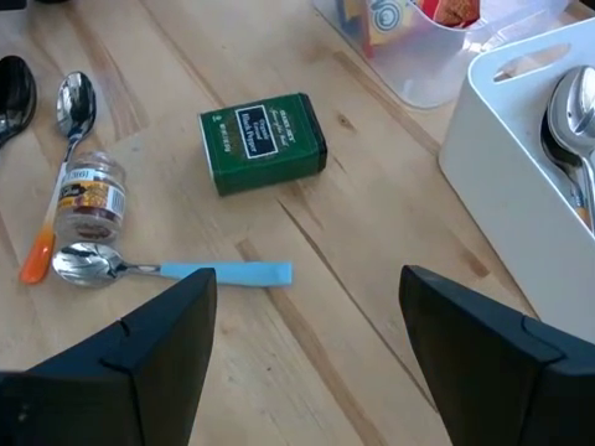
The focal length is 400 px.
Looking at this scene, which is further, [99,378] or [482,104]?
[482,104]

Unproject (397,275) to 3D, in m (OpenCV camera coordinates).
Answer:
(0.065, 0.034, 0.267)

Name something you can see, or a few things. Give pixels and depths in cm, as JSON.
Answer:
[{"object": "blue-handled spoon", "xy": [172, 265], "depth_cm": 26.2}]

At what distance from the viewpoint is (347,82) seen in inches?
13.55

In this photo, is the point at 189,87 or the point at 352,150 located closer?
the point at 352,150

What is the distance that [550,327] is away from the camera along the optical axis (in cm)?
7.6

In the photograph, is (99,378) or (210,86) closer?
(99,378)

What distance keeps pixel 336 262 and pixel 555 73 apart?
20.2 cm

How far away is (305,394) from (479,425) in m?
0.17

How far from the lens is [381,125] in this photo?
12.72 inches

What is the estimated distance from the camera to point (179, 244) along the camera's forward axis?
0.28 metres

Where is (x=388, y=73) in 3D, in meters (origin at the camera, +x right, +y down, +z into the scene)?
(0.077, -0.127, 0.347)

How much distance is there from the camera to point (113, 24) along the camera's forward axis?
376 mm

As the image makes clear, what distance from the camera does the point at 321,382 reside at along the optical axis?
237 millimetres

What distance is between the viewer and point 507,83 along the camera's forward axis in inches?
10.92

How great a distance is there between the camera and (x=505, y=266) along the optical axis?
10.68 inches

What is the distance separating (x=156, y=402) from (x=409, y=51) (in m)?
0.36

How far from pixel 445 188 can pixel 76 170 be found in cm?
25.4
